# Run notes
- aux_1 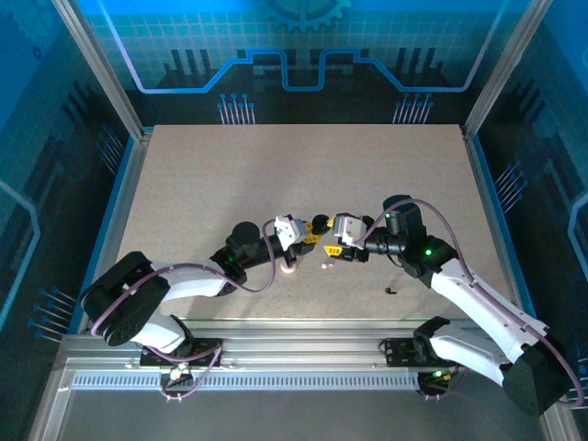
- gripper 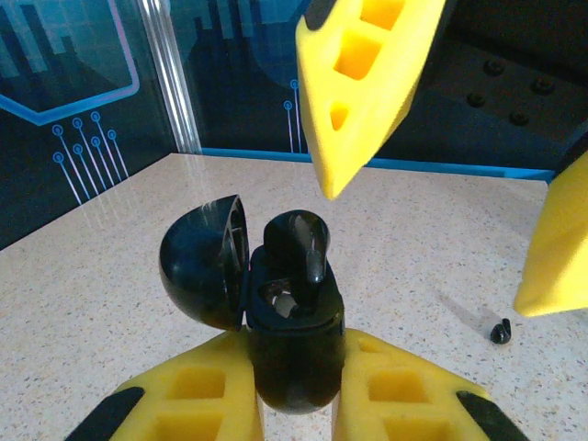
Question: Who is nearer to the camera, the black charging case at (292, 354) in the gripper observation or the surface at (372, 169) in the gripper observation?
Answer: the black charging case at (292, 354) in the gripper observation

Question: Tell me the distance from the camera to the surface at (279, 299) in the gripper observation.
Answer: 2.9 in

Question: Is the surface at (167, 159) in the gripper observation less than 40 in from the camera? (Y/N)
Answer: Y

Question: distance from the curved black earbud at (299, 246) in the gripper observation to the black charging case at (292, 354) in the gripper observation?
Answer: 1.0 in

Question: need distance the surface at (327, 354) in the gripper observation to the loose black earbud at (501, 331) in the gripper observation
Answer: 11.4 in

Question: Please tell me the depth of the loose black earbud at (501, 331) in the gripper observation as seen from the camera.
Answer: 11.5 in

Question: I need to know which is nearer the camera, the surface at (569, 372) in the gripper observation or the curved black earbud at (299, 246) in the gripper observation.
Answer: the curved black earbud at (299, 246) in the gripper observation

